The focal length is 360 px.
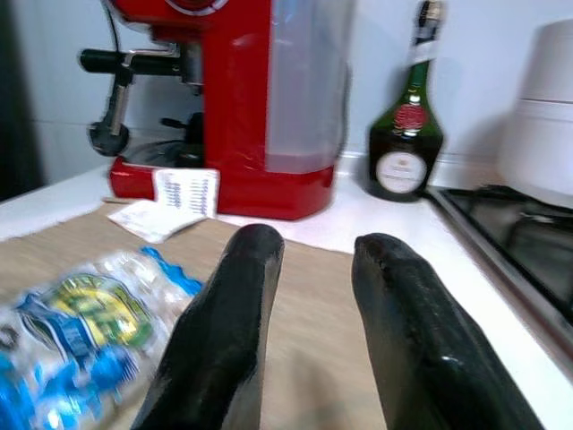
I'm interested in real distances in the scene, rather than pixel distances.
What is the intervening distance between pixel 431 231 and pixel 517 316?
153 mm

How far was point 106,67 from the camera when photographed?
1.482 feet

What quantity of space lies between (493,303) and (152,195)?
0.339 m

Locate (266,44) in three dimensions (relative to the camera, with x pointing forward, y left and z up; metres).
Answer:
(0.338, 0.018, 0.154)

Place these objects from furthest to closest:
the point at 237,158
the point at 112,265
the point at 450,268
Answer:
the point at 237,158 > the point at 450,268 > the point at 112,265

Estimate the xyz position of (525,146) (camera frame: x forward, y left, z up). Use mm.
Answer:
(381, -252, 67)

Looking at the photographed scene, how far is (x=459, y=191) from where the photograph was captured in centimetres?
51.1

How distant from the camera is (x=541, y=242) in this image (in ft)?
1.159

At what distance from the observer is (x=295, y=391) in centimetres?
17.2

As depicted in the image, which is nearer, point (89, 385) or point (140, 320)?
point (89, 385)

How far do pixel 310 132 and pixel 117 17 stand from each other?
0.230 m

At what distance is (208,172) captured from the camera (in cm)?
38.0

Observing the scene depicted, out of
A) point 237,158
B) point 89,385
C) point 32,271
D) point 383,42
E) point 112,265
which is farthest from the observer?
point 383,42

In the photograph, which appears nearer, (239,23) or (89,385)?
(89,385)

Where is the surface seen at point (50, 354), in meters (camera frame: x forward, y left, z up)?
(0.157, 0.102, -0.062)

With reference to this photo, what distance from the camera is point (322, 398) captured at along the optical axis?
170 millimetres

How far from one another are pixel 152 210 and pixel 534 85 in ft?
1.361

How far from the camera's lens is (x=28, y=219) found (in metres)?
0.347

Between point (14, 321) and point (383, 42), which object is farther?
point (383, 42)

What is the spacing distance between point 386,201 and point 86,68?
0.421 m

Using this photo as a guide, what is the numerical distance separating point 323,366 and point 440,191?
39.8 centimetres

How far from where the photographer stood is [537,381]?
0.646ft

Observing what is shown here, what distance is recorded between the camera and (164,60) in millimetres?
439
